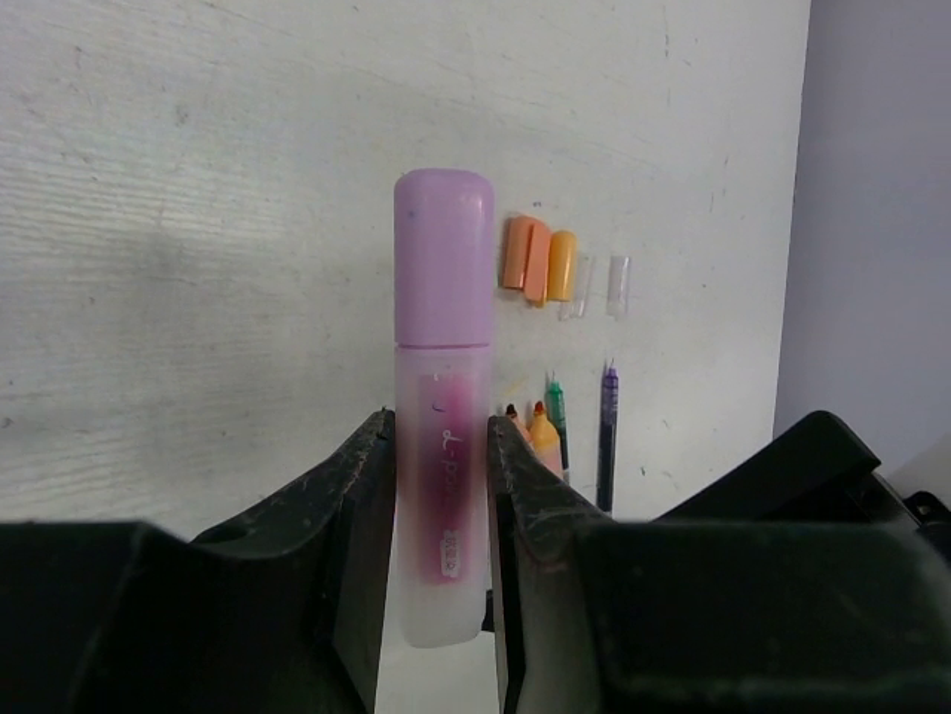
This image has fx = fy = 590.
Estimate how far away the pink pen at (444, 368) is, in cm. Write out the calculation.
True size ≈ 11.8 cm
Endpoints: (444, 170), (444, 644)
Size in pixels = 644 - 170 = 474 px
Depth = focal length · true size / size in pixels = 590 · 11.8 / 474 = 14.7 cm
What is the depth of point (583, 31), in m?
0.350
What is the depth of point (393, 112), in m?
0.266
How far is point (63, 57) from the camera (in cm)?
18.1
